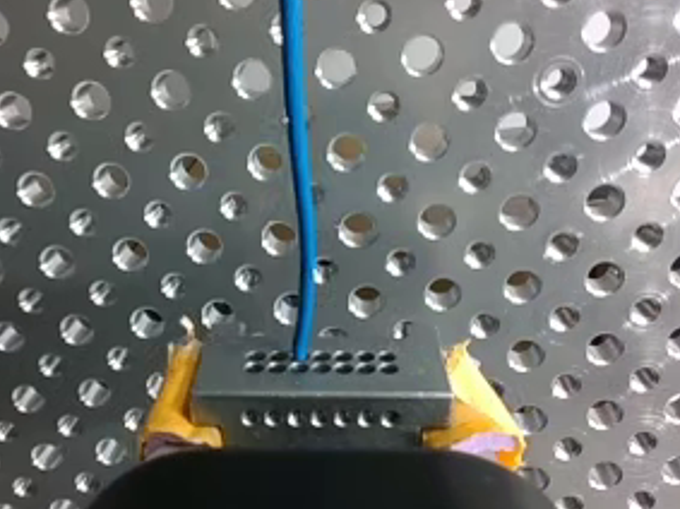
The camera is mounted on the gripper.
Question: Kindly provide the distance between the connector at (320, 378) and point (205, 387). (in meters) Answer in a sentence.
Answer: Measured point to point, the connector at (320, 378) and point (205, 387) are 0.018 meters apart.

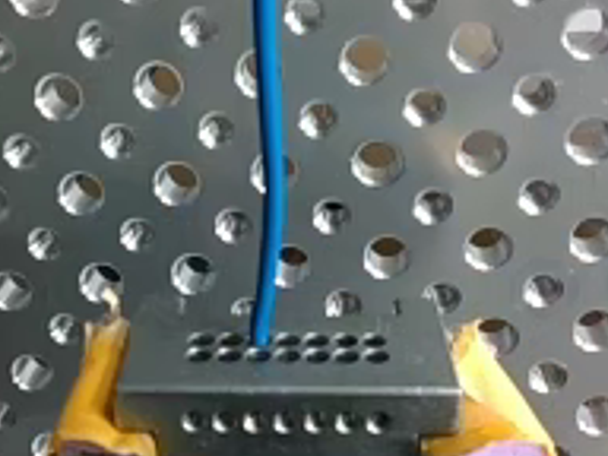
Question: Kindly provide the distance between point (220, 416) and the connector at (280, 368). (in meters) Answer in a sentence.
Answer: Measured point to point, point (220, 416) and the connector at (280, 368) are 0.009 meters apart.

